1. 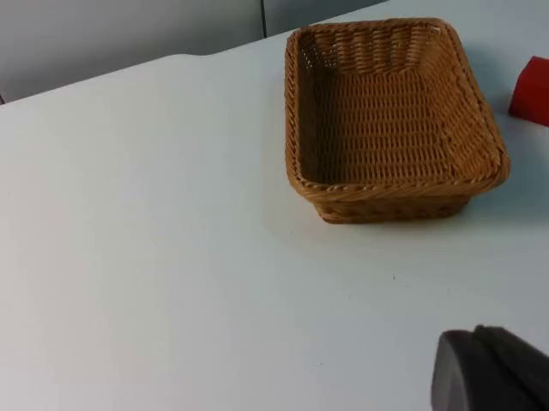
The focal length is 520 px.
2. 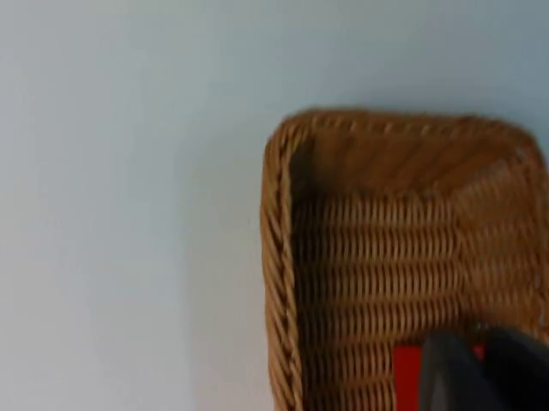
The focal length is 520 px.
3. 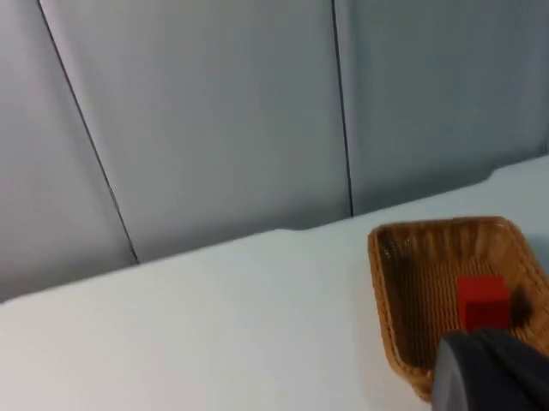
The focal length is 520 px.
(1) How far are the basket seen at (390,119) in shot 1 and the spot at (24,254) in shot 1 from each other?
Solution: That's roughly 42.1cm.
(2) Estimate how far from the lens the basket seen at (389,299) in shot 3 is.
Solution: I'd estimate 62.4cm.
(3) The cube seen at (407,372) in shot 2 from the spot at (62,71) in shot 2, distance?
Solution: Somewhere around 27.3cm.
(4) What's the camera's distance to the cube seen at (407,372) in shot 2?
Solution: I'd say 32.9cm.
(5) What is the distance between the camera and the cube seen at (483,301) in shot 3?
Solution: Roughly 60.2cm from the viewpoint.
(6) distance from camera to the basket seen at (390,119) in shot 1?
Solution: It's 60.9cm away.
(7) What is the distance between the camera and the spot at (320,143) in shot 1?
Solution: The spot at (320,143) in shot 1 sits about 59.4cm away.
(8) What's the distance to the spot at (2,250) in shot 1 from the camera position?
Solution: 54.3cm.
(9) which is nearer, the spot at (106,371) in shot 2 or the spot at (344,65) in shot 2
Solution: The spot at (106,371) in shot 2, I think.
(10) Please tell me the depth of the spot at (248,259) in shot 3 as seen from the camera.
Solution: Approximately 83.7cm.
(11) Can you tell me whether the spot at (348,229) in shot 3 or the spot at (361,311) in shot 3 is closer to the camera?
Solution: That would be the spot at (361,311) in shot 3.
